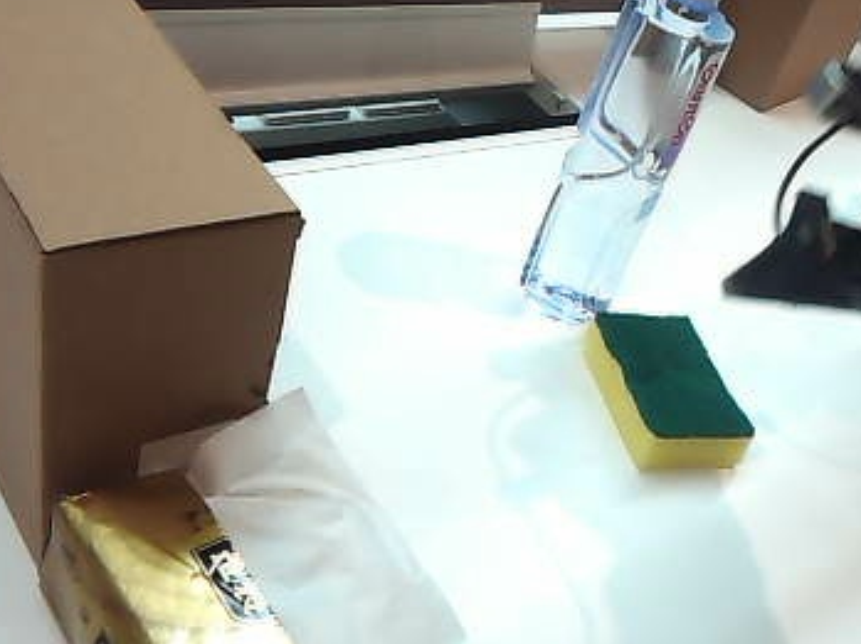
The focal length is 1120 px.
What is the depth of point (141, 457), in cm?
44.5
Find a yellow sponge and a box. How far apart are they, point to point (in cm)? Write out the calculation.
Yellow sponge: at (677, 415), depth ≈ 62.9 cm
Box: at (85, 238), depth ≈ 36.5 cm
Difference across the image ≈ 22.9 cm
Depth difference = 62.9 − 36.5 = 26.4 cm
Distance = √(difference across the image² + depth difference²) = √(22.9² + 26.4²) = 34.9 cm
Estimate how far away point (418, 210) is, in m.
0.747
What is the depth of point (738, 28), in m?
1.035
